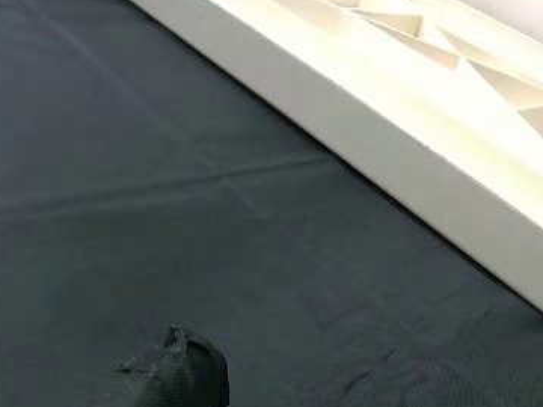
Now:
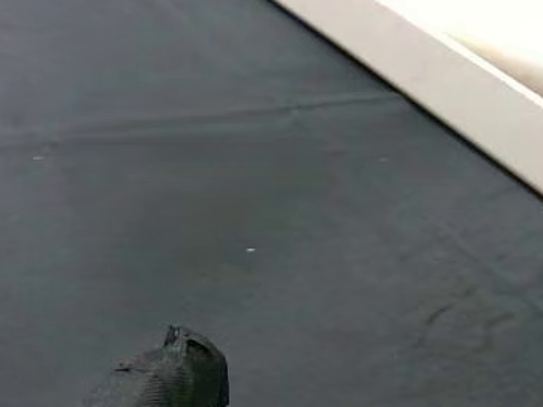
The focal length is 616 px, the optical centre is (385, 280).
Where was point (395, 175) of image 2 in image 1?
[323, 240]
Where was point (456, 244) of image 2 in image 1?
[377, 309]
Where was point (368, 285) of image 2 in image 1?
[289, 357]
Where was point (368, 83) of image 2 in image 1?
[302, 144]
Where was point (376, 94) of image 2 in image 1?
[308, 155]
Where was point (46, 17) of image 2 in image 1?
out of view
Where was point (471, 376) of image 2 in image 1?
out of view
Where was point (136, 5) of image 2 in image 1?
[72, 72]
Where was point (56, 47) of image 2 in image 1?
out of view
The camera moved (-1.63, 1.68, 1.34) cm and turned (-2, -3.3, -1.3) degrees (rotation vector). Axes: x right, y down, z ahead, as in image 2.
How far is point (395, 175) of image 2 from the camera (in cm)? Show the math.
Match in image 1: (323, 240)
Lens distortion: small
Without the rotation = (323, 240) rotated by (2, 3.3, 1.3) degrees = (360, 218)
Disparity in y = 218 - 175 = 43 px
Pixels from centre = 218 - 280 = -62 px
Depth = (focal length * move down - pixels from centre * move ahead) / disparity = (616 * 1.68 - (-62) * 1.34) / 43 = (1034.88 - (-83.08)) / 43 = 1117.96 / 43 = 26.0 cm
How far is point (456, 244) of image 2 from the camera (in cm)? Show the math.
Match in image 1: (377, 309)
Lens distortion: small
Without the rotation = (377, 309) rotated by (2, 3.3, 1.3) degrees = (412, 288)
Disparity in x = 412 - 456 = -44 px
Pixels from centre = 412 - 385 = 27 px
Depth = (focal length * move right - pixels from centre * move ahead) / disparity = (616 * (-1.63) - 27 * 1.34) / (-44) = (-1004.08 - 36.18) / (-44) = -1040.26 / (-44) = 23.6 cm
